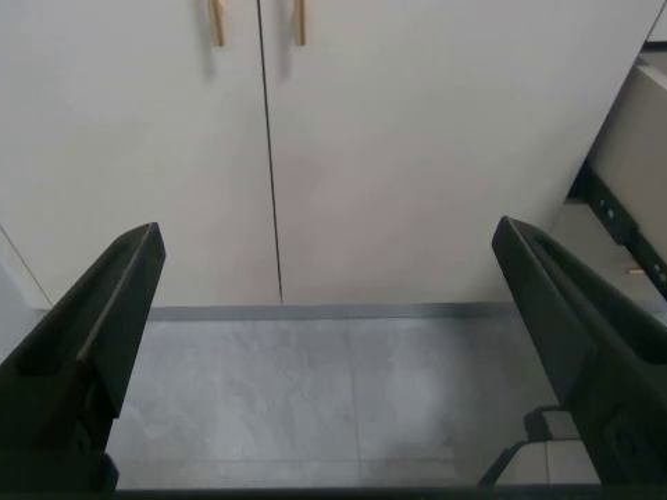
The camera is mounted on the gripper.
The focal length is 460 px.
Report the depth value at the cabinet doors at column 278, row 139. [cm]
54 centimeters.
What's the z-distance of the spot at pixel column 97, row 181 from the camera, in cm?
56 centimeters.
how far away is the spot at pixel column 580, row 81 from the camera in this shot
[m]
0.53 meters.
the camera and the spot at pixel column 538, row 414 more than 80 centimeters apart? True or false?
False.
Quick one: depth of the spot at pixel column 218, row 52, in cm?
46 centimeters.
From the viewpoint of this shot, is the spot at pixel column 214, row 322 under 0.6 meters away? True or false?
False.
